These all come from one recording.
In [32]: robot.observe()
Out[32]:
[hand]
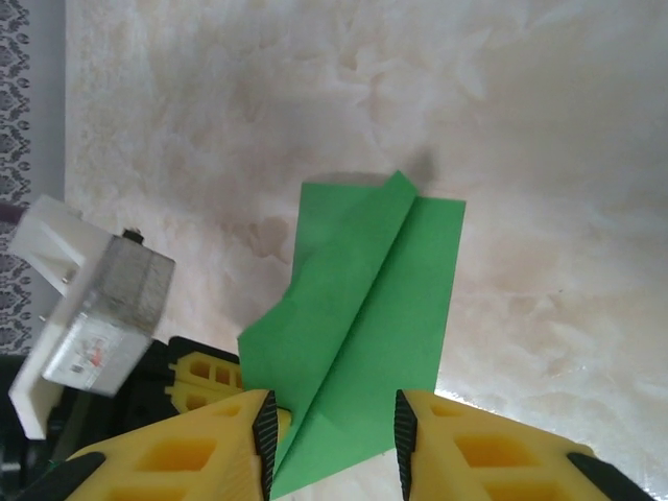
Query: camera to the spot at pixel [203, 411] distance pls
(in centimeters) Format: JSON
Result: {"value_cm": 7.8}
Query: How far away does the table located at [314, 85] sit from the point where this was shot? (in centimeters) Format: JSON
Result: {"value_cm": 21.8}
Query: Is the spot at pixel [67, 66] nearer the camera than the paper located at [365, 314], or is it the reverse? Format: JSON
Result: {"value": "paper located at [365, 314]"}
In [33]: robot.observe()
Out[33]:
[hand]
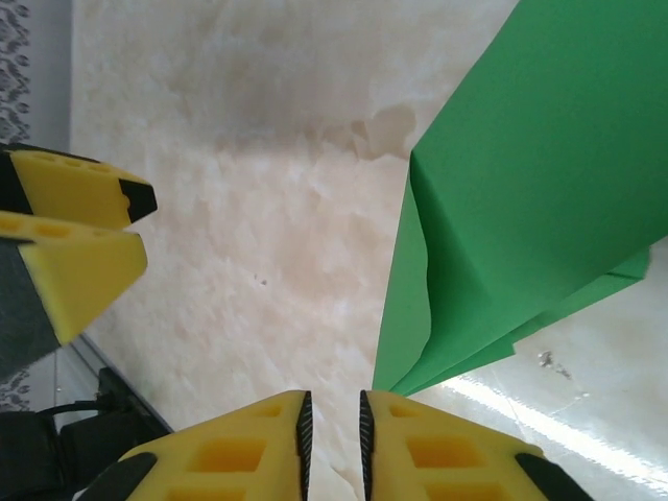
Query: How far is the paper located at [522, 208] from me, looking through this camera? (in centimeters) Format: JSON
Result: {"value_cm": 15.1}
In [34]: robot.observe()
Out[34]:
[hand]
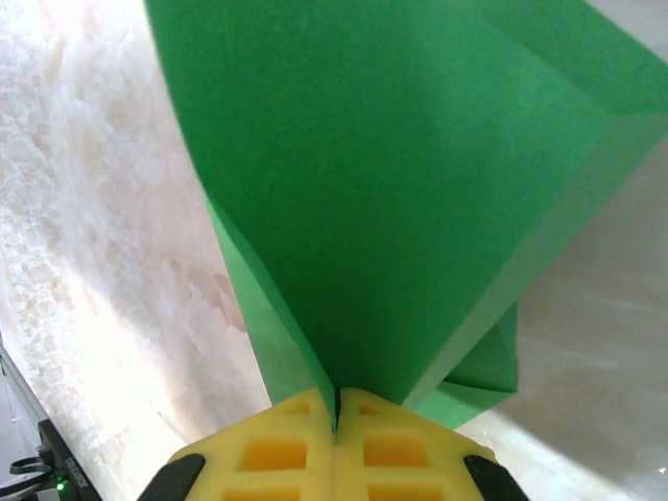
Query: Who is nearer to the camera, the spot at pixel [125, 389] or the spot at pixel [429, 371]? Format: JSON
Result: {"value": "spot at pixel [429, 371]"}
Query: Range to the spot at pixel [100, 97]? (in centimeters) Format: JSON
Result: {"value_cm": 19.7}
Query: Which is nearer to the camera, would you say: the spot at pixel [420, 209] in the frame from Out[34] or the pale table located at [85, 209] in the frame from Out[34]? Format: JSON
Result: {"value": "spot at pixel [420, 209] in the frame from Out[34]"}
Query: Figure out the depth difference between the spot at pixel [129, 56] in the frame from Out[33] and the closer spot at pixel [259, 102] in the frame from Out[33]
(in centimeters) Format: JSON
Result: {"value_cm": 13.5}
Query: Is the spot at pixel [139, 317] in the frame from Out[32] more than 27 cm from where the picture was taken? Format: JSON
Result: {"value": false}
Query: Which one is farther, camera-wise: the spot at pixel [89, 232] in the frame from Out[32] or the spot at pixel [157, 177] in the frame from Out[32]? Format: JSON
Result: {"value": "spot at pixel [157, 177] in the frame from Out[32]"}
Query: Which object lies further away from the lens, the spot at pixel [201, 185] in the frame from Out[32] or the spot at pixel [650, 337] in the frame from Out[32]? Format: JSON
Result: {"value": "spot at pixel [201, 185] in the frame from Out[32]"}
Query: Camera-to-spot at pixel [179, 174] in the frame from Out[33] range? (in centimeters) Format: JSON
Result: {"value_cm": 35.1}
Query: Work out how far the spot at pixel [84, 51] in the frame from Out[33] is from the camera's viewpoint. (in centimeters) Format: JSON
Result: {"value_cm": 49.4}
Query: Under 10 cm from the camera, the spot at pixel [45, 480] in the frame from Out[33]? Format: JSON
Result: {"value": false}
